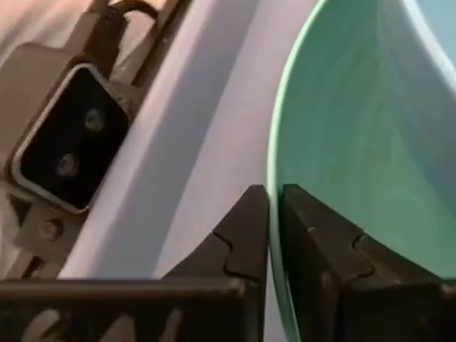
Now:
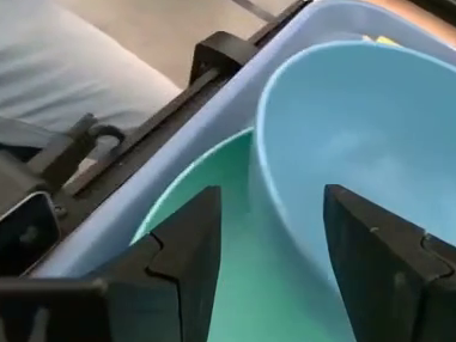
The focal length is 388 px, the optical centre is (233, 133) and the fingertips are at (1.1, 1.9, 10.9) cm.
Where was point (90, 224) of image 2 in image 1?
[151, 99]
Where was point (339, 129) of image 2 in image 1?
out of view
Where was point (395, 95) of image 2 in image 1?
out of view
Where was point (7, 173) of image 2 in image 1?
[44, 59]
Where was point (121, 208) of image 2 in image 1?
[176, 77]
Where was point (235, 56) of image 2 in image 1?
out of view
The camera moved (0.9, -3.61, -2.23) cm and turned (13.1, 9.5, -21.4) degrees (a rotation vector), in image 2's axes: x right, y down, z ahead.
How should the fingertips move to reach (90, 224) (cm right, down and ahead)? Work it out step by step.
In image 1: (151, 99)
Lens distortion: small
With the camera's turn undone = (151, 99) rotated by (-13.1, -9.5, 21.4) degrees = (85, 145)
Disparity in y = 145 - 224 = -79 px
Pixels from centre = 145 - 133 = 12 px
Depth = (focal length * move down - pixels from centre * move ahead) / disparity = (388 * (-3.61) - 12 * (-2.23)) / (-79) = (-1400.68 - (-26.76)) / (-79) = -1373.92 / (-79) = 17.4 cm
Right of the camera = (x - centre x) * depth / focal length = (90 - 233) * 17.4 / 388 = -6.4 cm
Down from the camera = (y - centre y) * depth / focal length = (224 - 133) * 17.4 / 388 = 4.1 cm
Offset = (right, down, depth) - fingertips = (-6.4, 4.1, 17.4) - (1.1, 1.9, 10.9) = (-7.5, 2.2, 6.5) cm
Is that point where the fingertips would close? no
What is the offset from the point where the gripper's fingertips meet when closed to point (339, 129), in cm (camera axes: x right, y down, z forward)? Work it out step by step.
In image 1: out of view, so can't triangulate
Depth ≈ 18.5 cm
Right of the camera = (x - centre x) * depth / focal length = (339 - 233) * 18.5 / 388 = 5.1 cm
Down from the camera = (y - centre y) * depth / focal length = (129 - 133) * 18.5 / 388 = -0.2 cm
Offset = (right, down, depth) - fingertips = (5.1, -0.2, 18.5) - (1.1, 1.9, 10.9) = (4.0, -2.1, 7.6) cm
Is that point where the fingertips would close? no
